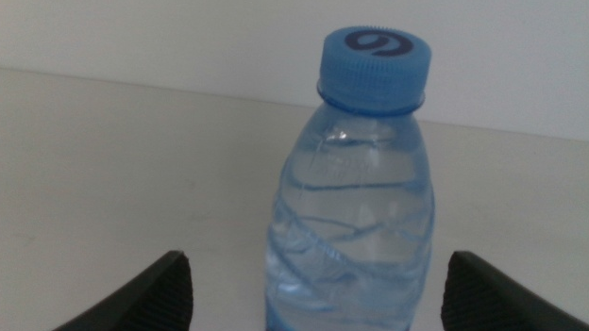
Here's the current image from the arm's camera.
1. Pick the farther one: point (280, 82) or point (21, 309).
point (280, 82)
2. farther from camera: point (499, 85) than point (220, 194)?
Yes
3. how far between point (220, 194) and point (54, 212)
About 11.3 cm.
